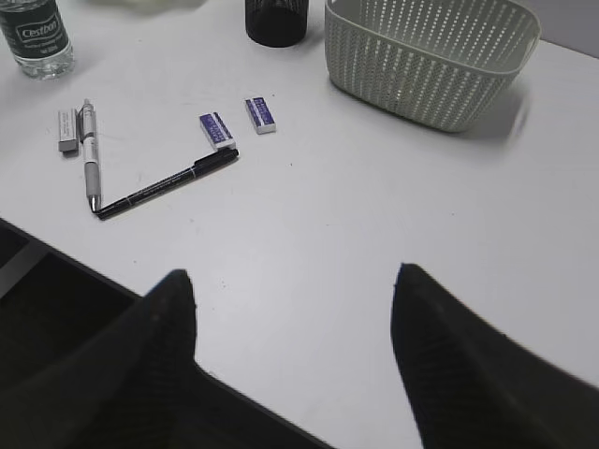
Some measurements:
What depth would a depth sensor at the camera report for the spot at pixel (577, 17)?
0.591 metres
If I drew a straight line from the spot at pixel (577, 17) to the spot at pixel (186, 233), how long would it be?
0.560 metres
How far is the spot at pixel (202, 290) away from the spot at pixel (173, 108)?
0.215 metres
Work out which of the spot at pixel (336, 312) and the spot at pixel (173, 108) is closer to the camera.
The spot at pixel (336, 312)
I'd like the distance from the camera to the spot at pixel (499, 182).
0.455 metres
At what distance from the camera does the spot at pixel (202, 290) appear?
0.362 metres
